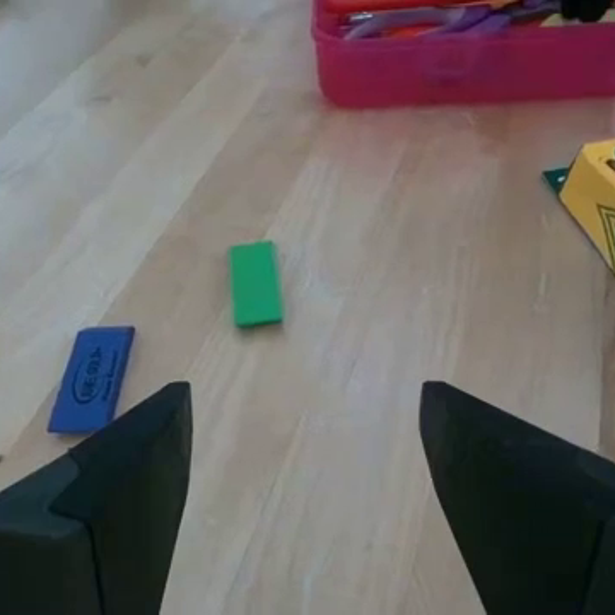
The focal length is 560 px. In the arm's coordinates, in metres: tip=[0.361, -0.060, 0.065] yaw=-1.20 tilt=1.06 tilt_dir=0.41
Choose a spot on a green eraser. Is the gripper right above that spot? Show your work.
Green eraser: at (251, 282)
Spot straight below the gripper: (311, 537)
Error right in the picture: about -0.018 m
Error up in the picture: about 0.099 m
Picture right, in the arm's axes = (cos(yaw), sin(yaw)) = (cos(-1.20), sin(-1.20)) = (0.362, -0.932)
Picture up, in the arm's axes = (-sin(yaw), cos(yaw)) = (0.932, 0.362)
Move = error right * picture right + error up * picture up = -0.018 * (0.362, -0.932) + 0.099 * (0.932, 0.362) = (0.086, 0.053) m
Target = tip + move = (0.361, -0.060) + (0.086, 0.053) = (0.447, -0.007) m
Length of the move = sqrt(0.086^2 + 0.053^2) = 0.101 m
Lined up (within 0.02 m)? 0.101 >= 0.02, so no
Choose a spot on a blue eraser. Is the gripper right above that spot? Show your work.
Blue eraser: at (93, 376)
Spot straight below the gripper: (311, 537)
Error right in the picture: about -0.076 m
Error up in the picture: about 0.058 m
Picture right, in the arm's axes = (cos(yaw), sin(yaw)) = (cos(-1.20), sin(-1.20)) = (0.362, -0.932)
Picture up, in the arm's axes = (-sin(yaw), cos(yaw)) = (0.932, 0.362)
Move = error right * picture right + error up * picture up = -0.076 * (0.362, -0.932) + 0.058 * (0.932, 0.362) = (0.027, 0.092) m
Target = tip + move = (0.361, -0.060) + (0.027, 0.092) = (0.388, 0.032) m
Length of the move = sqrt(0.027^2 + 0.092^2) = 0.096 m
Lined up (within 0.02 m)? 0.096 >= 0.02, so no
